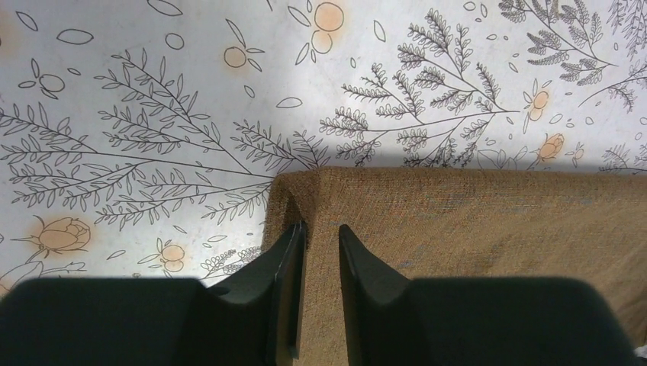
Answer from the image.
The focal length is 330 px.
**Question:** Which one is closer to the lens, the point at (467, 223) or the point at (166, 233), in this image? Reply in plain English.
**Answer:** Of the point at (467, 223) and the point at (166, 233), the camera is closer to the point at (166, 233).

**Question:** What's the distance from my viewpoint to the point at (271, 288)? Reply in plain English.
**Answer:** The range from the camera to the point at (271, 288) is 7.4 centimeters.

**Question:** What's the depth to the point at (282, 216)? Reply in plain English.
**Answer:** Relative to the camera, the point at (282, 216) sits at a depth of 16.1 centimeters.

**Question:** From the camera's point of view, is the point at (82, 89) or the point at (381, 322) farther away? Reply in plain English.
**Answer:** Comparing the point at (82, 89) and the point at (381, 322), the more distant object is the point at (82, 89).

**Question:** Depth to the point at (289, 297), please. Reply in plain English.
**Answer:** The point at (289, 297) is at a depth of 8.0 centimeters.

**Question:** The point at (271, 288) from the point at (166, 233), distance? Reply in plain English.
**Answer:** As the crow flies, the point at (271, 288) to the point at (166, 233) is 10.3 centimeters.

